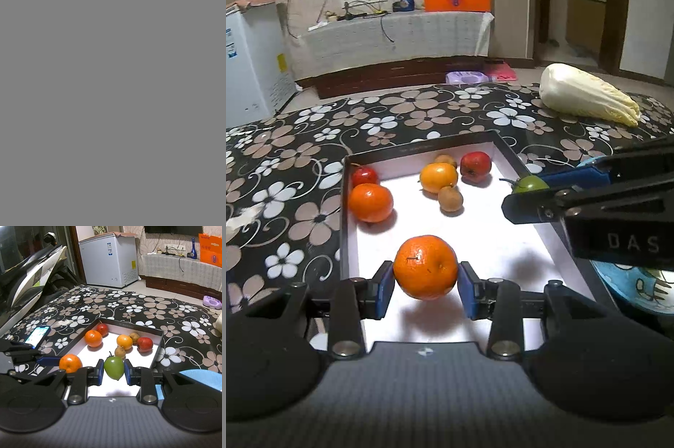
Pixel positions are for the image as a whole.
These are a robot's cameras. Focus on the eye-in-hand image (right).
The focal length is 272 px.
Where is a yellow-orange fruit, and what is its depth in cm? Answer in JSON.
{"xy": [439, 176], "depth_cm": 26.6}
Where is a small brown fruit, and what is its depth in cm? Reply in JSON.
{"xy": [450, 199], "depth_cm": 25.4}
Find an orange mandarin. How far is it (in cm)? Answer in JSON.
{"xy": [426, 267], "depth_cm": 13.6}
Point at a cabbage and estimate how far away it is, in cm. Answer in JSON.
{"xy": [587, 95], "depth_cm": 36.2}
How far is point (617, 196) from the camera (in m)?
0.086
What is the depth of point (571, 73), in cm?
36.1
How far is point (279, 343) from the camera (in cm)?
5.4
